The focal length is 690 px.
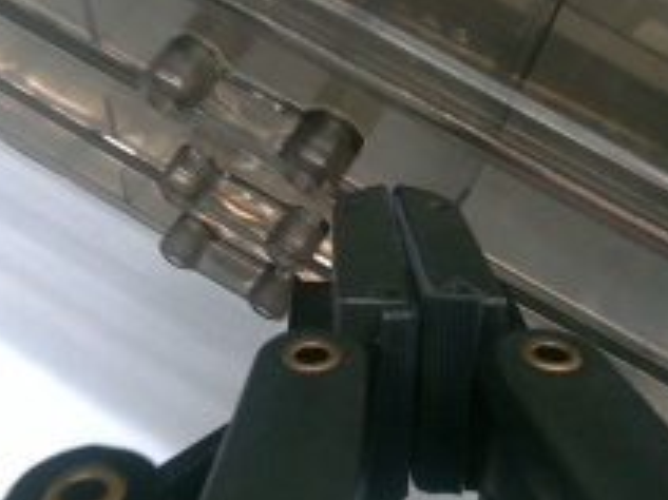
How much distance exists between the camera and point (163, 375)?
176mm

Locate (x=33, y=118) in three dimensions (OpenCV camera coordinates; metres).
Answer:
(-0.074, -0.032, 0.165)

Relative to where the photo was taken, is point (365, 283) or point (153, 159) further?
point (153, 159)

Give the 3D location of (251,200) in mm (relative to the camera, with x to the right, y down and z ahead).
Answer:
(-16, -9, 131)

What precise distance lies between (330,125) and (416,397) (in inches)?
1.45

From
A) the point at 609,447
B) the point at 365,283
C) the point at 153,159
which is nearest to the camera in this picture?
the point at 609,447

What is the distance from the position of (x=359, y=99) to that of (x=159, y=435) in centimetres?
10.8

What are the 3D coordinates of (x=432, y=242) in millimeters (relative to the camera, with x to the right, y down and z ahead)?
(12, -1, 85)

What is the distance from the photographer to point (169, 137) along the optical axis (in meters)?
0.132

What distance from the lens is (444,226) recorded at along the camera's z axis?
0.292 ft

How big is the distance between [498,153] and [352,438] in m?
0.041

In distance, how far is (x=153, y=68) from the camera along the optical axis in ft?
0.355

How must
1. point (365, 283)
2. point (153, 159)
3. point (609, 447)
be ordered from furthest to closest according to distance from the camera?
point (153, 159), point (365, 283), point (609, 447)

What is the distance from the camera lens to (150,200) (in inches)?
6.74

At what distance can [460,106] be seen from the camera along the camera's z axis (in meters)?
0.091

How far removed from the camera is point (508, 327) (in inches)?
2.97

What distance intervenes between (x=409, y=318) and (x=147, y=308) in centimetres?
12.1

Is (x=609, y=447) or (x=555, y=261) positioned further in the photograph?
(x=555, y=261)

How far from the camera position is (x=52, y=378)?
0.171 meters

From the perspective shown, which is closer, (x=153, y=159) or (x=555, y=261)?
(x=555, y=261)

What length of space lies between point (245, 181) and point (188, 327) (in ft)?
0.221

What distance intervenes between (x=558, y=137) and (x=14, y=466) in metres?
0.145

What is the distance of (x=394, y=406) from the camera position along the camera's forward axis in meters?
0.077
